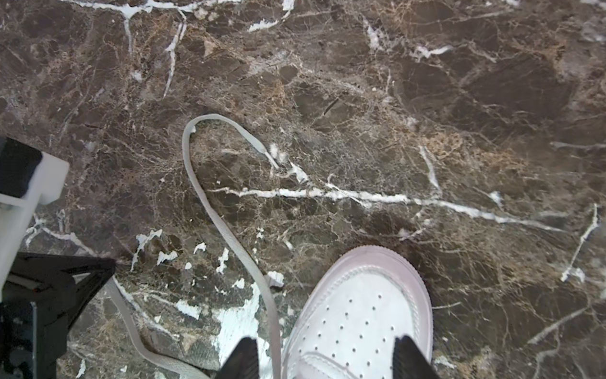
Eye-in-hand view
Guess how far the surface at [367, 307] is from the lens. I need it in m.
Approximately 0.196 m.
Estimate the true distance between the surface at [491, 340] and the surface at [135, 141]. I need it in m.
It's about 0.343 m.
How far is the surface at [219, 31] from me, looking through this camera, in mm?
Maybe 306 mm.
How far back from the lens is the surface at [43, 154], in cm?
22.2 cm from the camera.
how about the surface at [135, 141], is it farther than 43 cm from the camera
no
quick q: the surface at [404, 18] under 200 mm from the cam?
no
